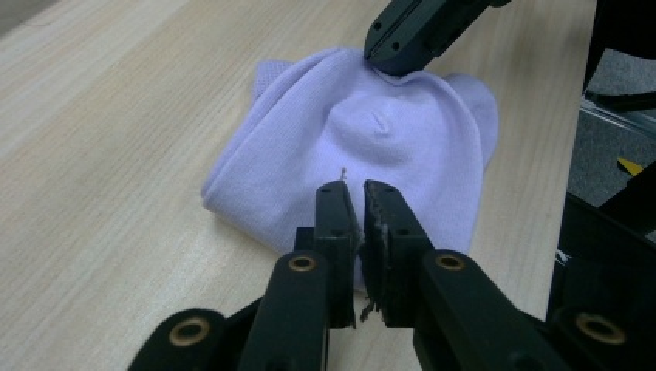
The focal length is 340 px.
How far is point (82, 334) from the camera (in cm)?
9.6
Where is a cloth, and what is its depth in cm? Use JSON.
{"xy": [348, 119], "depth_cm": 11.0}
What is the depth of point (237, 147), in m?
0.10
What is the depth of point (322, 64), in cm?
11.0
